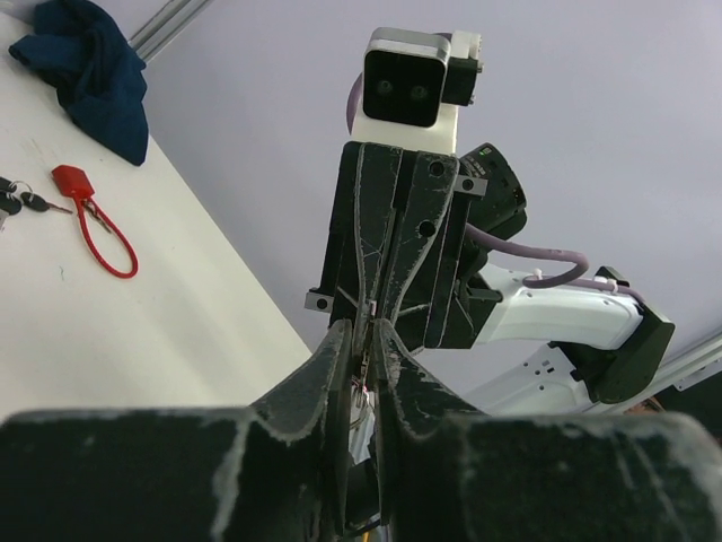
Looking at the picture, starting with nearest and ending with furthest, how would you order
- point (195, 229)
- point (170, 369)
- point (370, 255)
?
point (370, 255)
point (170, 369)
point (195, 229)

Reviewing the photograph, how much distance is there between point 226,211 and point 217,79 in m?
0.240

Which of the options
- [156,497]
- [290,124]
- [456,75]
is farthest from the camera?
[290,124]

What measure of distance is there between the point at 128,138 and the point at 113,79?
0.250ft

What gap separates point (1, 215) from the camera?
15.38 inches

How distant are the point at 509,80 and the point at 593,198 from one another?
245 mm

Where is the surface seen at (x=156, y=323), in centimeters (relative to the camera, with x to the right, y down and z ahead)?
(-23.3, 5.9, 48.2)

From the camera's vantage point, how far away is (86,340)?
38.9cm

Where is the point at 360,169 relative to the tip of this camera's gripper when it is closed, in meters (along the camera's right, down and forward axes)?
(-0.001, -0.069, 0.071)

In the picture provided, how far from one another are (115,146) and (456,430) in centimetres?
70.1

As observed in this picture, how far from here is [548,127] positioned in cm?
73.6

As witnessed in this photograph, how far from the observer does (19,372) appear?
0.322m

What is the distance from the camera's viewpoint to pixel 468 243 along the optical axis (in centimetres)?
31.8

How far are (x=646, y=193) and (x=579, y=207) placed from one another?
0.361ft

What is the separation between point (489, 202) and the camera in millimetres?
298

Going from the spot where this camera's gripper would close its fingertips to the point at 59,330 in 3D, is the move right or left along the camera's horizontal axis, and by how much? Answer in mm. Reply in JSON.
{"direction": "left", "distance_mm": 261}

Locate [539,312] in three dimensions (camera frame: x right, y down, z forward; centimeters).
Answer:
(15.2, 3.7, 38.7)

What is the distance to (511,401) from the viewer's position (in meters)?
0.492

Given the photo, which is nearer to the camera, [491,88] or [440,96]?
[440,96]

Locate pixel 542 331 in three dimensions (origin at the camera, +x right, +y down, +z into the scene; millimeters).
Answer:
(160, 56, 403)

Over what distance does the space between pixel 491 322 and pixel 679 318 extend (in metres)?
0.598

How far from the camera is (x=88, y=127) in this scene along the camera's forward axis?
1.882ft

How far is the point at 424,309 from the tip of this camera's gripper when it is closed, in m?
0.088

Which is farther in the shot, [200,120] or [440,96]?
[200,120]

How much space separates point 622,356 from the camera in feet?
1.444

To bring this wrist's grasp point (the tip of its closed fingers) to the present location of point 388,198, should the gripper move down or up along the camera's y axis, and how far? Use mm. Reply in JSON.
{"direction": "up", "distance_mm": 54}
